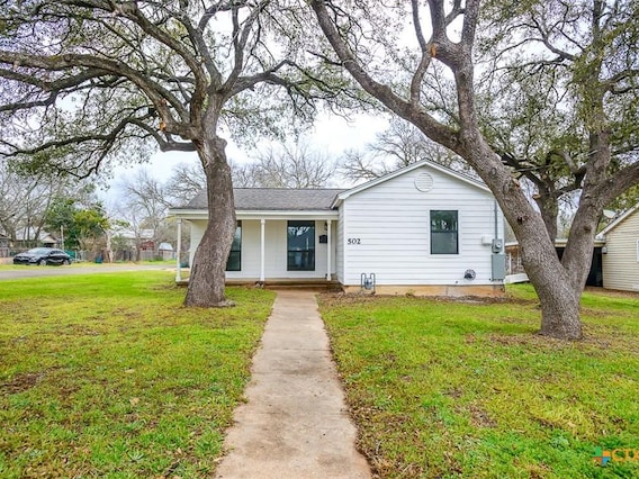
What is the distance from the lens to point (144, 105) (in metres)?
11.8

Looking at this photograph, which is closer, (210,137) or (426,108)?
(210,137)

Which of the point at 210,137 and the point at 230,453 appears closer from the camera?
the point at 230,453

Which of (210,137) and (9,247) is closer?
(210,137)

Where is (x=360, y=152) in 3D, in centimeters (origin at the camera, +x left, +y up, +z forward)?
(-289, 611, 2709)

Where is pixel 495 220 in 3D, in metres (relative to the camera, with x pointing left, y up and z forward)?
(-5.42, 0.57, 11.79)

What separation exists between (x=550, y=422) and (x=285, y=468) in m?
2.17

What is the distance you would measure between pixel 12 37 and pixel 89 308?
5.60 meters

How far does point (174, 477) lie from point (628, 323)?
336 inches

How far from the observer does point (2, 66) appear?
26.5ft

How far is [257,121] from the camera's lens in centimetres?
1316

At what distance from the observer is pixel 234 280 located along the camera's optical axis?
45.0 ft

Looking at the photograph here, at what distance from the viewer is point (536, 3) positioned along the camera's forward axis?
7.99m

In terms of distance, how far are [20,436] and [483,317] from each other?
742 centimetres

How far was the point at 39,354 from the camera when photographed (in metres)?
5.01

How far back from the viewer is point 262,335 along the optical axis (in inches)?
249

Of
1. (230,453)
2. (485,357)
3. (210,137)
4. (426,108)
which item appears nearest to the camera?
(230,453)

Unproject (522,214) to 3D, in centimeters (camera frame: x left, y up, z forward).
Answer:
(-312, 39, 587)

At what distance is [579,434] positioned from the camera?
2.92 meters

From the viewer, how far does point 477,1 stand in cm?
626

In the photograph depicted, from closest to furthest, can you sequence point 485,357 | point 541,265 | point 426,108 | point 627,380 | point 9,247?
1. point 627,380
2. point 485,357
3. point 541,265
4. point 426,108
5. point 9,247

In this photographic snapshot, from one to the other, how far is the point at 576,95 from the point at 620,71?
3.67 feet

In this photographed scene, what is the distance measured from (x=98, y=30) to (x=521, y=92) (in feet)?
36.4
